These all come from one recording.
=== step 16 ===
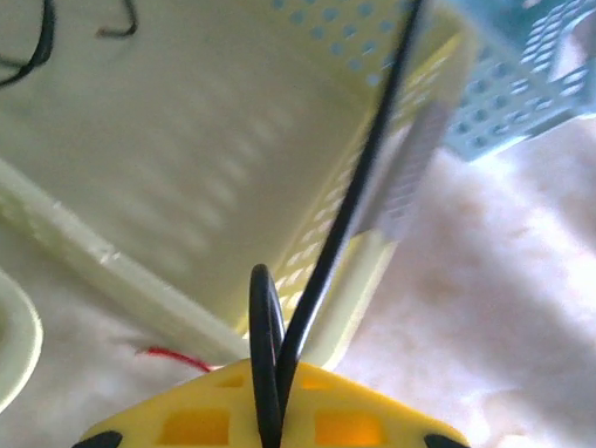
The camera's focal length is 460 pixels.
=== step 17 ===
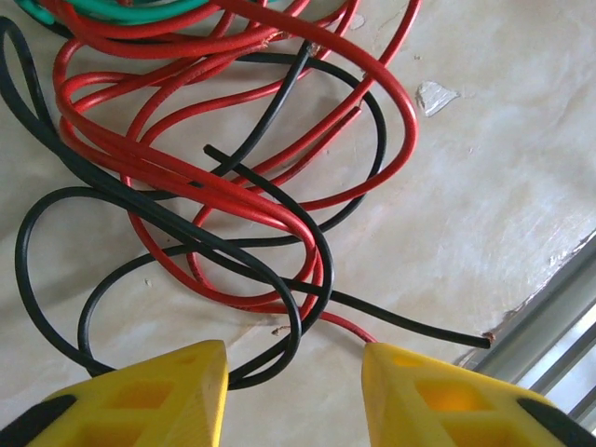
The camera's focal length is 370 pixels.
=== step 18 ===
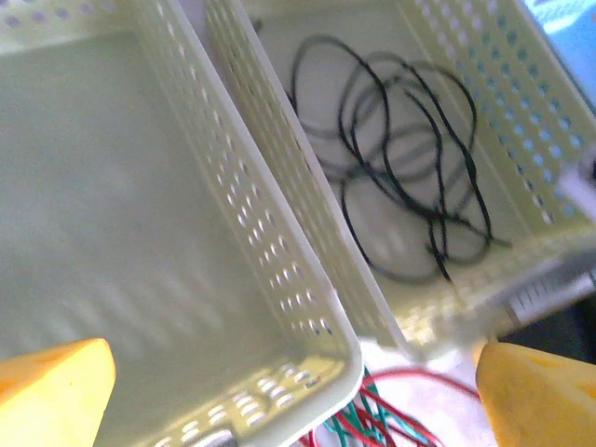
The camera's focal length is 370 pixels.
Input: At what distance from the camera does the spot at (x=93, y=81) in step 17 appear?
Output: 10.9 centimetres
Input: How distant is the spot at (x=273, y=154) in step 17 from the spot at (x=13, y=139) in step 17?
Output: 8.2 centimetres
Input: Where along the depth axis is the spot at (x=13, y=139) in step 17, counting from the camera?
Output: 11.2 centimetres
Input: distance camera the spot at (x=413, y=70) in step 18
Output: 32.2 centimetres
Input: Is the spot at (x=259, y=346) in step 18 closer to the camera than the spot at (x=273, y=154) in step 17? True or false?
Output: false
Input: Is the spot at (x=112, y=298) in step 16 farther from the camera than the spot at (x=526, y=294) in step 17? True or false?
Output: true
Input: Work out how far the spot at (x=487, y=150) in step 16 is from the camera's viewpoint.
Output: 31.2 centimetres
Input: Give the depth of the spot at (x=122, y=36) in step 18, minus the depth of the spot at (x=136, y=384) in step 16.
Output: 7.4 centimetres
